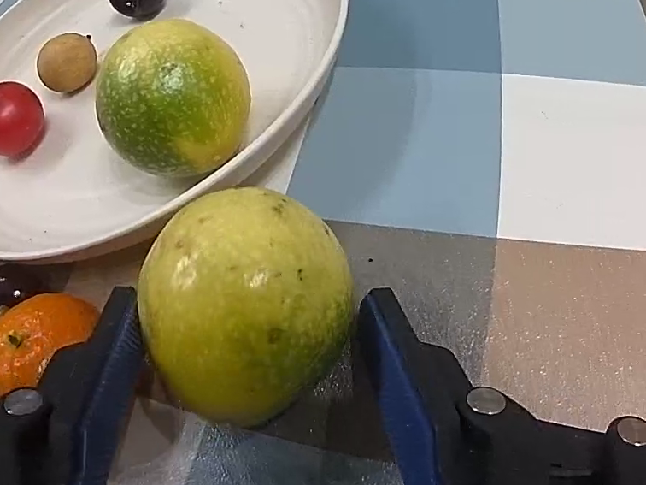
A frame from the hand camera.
Cutting away the image from the bottom up, is the yellow-green fruit @ (245,304) gone before the green-yellow fruit @ (173,98)?
Yes
Treated as a south-up map, would the yellow-green fruit @ (245,304) lie to the south of the green-yellow fruit @ (173,98)?
No
If this were one lens of a stereo pair, which would show the smaller disparity between left and right images: the yellow-green fruit @ (245,304) or the green-yellow fruit @ (173,98)?
The green-yellow fruit
Suppose one were moved onto the camera's line of sight to the other, both keeping their distances. Which of the yellow-green fruit @ (245,304) or the green-yellow fruit @ (173,98) would be blocked?
The green-yellow fruit
